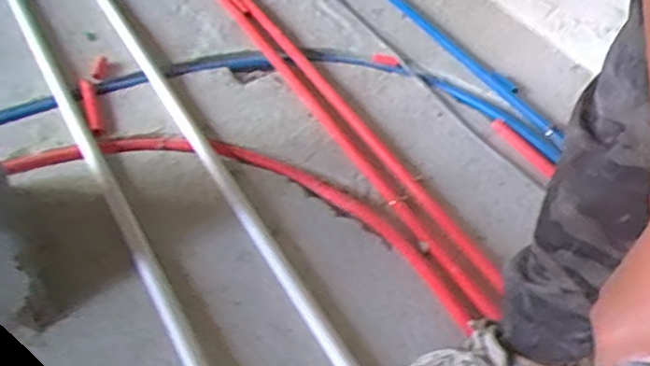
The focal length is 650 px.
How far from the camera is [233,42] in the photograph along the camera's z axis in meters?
1.381

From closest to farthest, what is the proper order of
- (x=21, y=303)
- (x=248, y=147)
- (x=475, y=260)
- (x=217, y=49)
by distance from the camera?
(x=21, y=303), (x=475, y=260), (x=248, y=147), (x=217, y=49)

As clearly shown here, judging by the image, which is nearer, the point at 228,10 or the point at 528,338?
the point at 528,338

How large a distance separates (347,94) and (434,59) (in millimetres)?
219

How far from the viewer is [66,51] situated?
49.97 inches

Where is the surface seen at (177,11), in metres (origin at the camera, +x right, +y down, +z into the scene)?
(-0.334, -0.389, 1.487)

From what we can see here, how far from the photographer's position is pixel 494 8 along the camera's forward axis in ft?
4.876

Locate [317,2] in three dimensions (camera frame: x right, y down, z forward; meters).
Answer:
(-0.018, -0.405, 1.466)

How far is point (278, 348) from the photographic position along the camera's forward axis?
89.4 centimetres

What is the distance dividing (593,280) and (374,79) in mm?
797

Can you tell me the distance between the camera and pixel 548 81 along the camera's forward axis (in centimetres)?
132.4

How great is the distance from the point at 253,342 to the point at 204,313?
8.0cm

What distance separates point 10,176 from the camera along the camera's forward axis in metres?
1.083

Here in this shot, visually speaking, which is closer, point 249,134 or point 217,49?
point 249,134

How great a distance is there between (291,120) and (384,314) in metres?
0.439

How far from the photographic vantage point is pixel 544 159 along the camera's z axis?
1139mm

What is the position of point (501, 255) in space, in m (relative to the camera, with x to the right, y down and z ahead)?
(0.275, 0.112, 1.017)

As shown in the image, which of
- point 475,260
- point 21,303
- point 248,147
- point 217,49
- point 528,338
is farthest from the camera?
point 217,49

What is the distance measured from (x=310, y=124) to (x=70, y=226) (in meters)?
0.453

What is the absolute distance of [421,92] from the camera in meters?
1.280

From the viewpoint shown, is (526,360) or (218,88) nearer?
(526,360)

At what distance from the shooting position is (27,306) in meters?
0.880

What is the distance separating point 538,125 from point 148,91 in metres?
0.751
